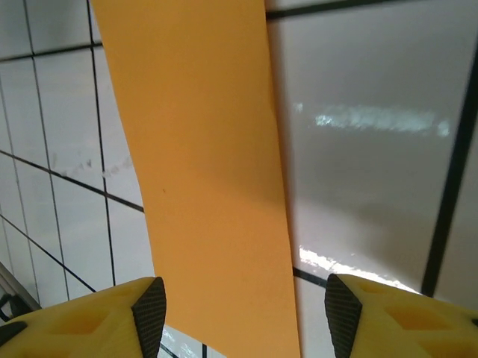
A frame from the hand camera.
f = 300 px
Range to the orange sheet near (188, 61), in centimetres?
Around 13.9 centimeters.
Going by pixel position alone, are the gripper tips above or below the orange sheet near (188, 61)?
Below.
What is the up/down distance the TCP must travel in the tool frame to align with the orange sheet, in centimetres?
6.1 centimeters up.
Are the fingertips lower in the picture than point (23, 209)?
Yes.
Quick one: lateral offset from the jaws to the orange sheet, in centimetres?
2.6 centimeters to the left.
